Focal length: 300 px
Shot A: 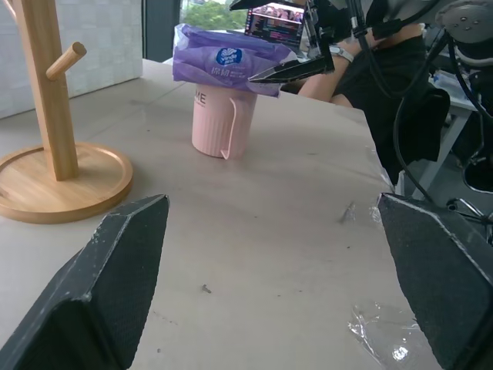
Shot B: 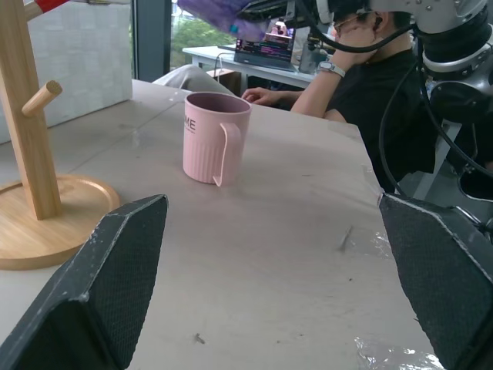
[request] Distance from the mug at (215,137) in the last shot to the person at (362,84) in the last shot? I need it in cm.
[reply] about 63.5 centimeters
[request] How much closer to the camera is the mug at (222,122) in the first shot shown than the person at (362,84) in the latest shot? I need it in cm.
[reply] 46.0 centimeters
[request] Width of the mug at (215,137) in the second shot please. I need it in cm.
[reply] about 7.2 centimeters
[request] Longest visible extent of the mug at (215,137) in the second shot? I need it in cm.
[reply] about 11.2 centimeters
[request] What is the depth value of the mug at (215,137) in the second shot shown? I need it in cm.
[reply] about 33.9 centimeters
